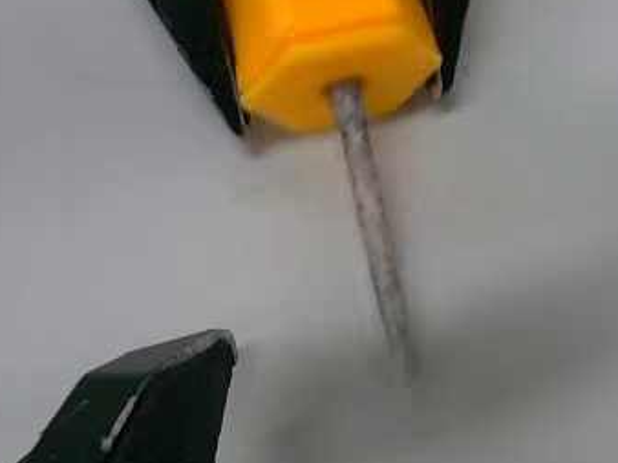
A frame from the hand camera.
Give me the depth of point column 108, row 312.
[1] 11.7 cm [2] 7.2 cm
1
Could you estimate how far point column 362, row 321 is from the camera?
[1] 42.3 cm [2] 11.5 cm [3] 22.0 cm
2
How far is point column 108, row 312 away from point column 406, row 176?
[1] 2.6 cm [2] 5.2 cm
2
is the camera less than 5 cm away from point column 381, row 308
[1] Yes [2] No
2
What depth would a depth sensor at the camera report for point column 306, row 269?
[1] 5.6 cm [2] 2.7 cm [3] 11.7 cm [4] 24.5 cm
3
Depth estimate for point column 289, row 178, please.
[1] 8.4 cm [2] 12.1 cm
2
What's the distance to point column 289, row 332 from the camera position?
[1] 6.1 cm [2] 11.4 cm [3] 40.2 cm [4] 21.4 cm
2
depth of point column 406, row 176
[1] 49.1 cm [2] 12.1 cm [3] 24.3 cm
2
